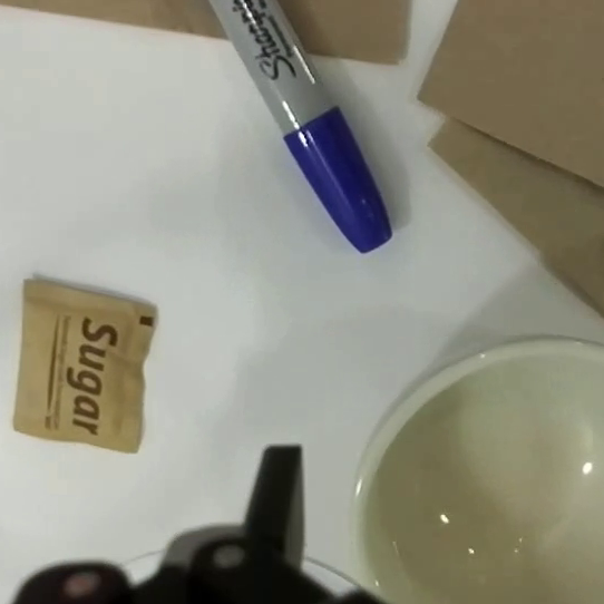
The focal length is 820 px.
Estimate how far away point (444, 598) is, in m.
0.34
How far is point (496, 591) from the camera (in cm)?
35.5
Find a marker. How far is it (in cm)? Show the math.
Location: (309, 117)
Opposite edges: (277, 119), (327, 92)
Size in the image = √((327 - 277)² + (119 - 92)²) = 57 px
Physical size ≈ 2.0 cm
Distance from the camera = focal length × physical size / size in the image = 820 × 2.0 / 57 = 28.8 cm
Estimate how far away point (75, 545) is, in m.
0.35
